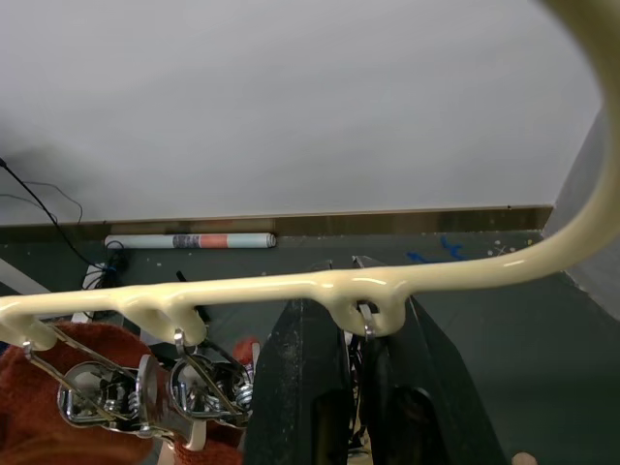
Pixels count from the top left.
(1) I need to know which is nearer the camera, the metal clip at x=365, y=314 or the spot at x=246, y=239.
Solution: The metal clip at x=365, y=314
